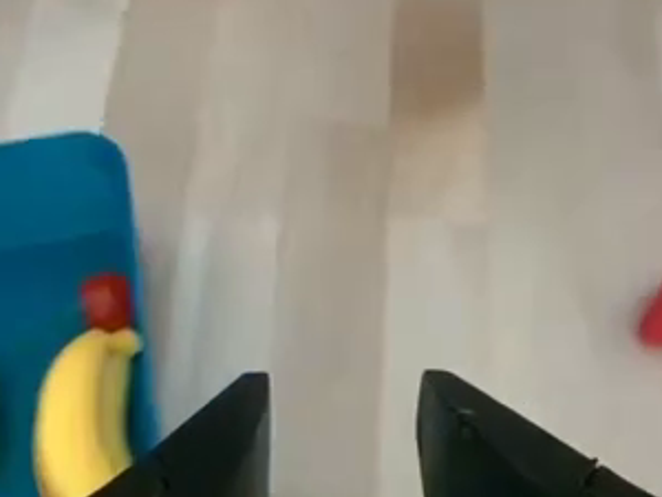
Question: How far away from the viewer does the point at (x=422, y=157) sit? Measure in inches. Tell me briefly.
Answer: The distance between the lens and the point at (x=422, y=157) is 13.9 inches.

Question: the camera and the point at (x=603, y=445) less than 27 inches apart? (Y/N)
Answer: Y.

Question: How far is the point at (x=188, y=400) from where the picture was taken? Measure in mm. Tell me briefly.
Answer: The distance from the camera to the point at (x=188, y=400) is 294 millimetres.

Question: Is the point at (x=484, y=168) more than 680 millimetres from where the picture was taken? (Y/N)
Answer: N.

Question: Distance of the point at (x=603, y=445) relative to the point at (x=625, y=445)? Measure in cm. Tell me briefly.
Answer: The distance separating the point at (x=625, y=445) and the point at (x=603, y=445) is roughly 0.9 centimetres.

